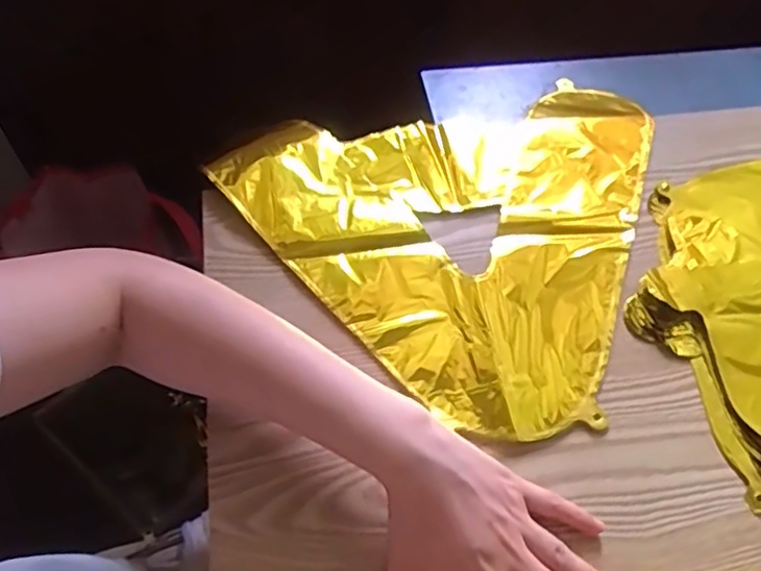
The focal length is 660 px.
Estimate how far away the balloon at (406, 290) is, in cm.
53.1
